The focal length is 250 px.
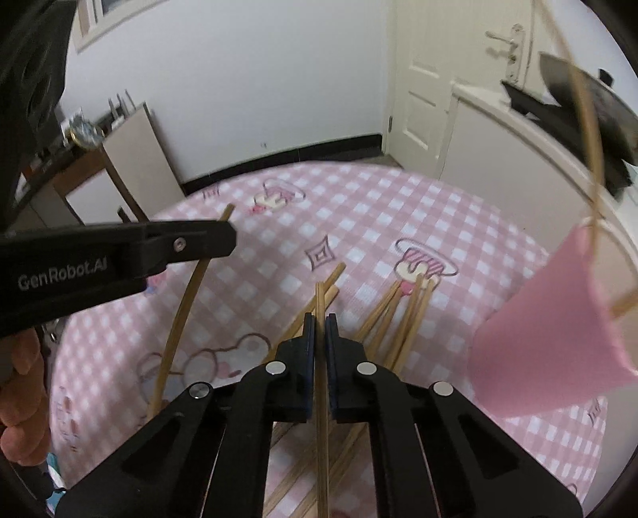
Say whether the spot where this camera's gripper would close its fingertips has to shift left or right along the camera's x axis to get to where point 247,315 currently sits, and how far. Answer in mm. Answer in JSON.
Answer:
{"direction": "left", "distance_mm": 50}

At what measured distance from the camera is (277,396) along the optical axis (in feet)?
0.23

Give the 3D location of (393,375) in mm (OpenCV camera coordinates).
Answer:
(26, 40, 75)

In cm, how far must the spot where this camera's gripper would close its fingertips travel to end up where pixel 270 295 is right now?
5.6

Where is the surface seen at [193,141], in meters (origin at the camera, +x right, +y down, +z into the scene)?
(-0.717, -0.690, 1.186)

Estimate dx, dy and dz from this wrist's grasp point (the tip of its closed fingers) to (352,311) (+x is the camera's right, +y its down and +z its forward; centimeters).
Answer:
(2.2, -0.3, 3.1)

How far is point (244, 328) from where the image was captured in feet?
0.52

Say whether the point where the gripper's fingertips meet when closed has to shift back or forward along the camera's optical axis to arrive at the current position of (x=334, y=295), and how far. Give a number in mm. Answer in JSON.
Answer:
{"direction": "forward", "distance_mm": 39}

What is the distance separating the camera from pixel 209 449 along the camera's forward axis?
0.170ft

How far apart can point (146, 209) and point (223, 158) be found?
66.5cm

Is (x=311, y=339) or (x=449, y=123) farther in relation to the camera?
(x=449, y=123)

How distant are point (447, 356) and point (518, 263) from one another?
118mm

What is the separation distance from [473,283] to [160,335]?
0.801 ft

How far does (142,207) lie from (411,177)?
3.330 ft

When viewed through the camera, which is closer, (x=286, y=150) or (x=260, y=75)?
(x=260, y=75)

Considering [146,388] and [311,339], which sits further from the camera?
[146,388]

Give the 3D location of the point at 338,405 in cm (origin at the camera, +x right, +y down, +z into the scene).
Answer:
(0.6, 4.5, 6.6)

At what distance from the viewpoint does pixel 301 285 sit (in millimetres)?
175

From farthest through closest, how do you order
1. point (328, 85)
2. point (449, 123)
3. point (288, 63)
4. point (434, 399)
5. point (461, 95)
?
point (328, 85), point (288, 63), point (449, 123), point (461, 95), point (434, 399)

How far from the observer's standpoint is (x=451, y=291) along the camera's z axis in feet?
0.53

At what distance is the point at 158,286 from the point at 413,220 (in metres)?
0.23

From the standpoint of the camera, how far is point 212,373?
14.0cm

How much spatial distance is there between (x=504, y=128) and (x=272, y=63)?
1215mm

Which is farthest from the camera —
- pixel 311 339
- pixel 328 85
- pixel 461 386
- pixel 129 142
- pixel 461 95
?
pixel 328 85

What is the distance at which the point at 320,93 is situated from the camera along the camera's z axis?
118.6 centimetres

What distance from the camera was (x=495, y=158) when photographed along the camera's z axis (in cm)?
29.8

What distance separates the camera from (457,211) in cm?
20.8
